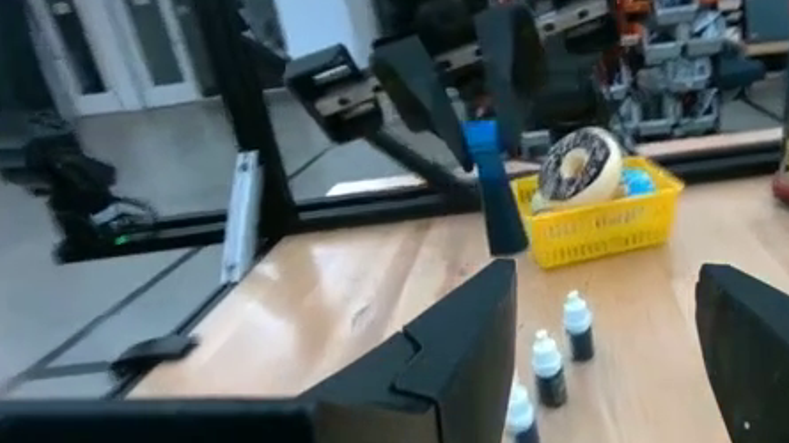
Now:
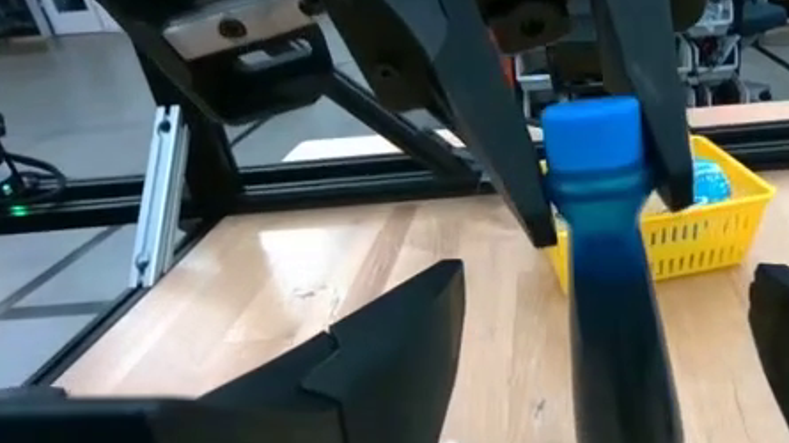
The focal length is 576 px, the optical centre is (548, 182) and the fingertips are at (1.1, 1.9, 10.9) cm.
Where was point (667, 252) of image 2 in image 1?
[609, 233]
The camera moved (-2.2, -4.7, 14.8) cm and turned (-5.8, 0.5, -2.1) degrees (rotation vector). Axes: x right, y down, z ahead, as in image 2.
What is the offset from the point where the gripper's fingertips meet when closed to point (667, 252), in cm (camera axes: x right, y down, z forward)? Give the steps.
Same point in image 1: (609, 233)
Lens distortion: small
Corrected for the turn = (609, 233) rotated by (5.8, -0.5, 2.1) degrees = (603, 177)
Parallax in y = 177 - 252 = -75 px
Pixels from centre = 177 - 182 = -5 px
Depth = (focal length * move down - pixels from centre * move ahead) / parallax = (576 * (-4.7) - (-5) * 14.8) / (-75) = (-2707.2 - (-74)) / (-75) = -2633.2 / (-75) = 35.1 cm
Right of the camera = (x - centre x) * depth / focal length = (667 - 548) * 35.1 / 576 = 7.3 cm
Down from the camera = (y - centre y) * depth / focal length = (252 - 182) * 35.1 / 576 = 4.3 cm
Offset = (right, down, depth) - fingertips = (7.3, 4.3, 35.1) - (1.1, 1.9, 10.9) = (6.2, 2.4, 24.2) cm
Would the fingertips close on that exact spot? no
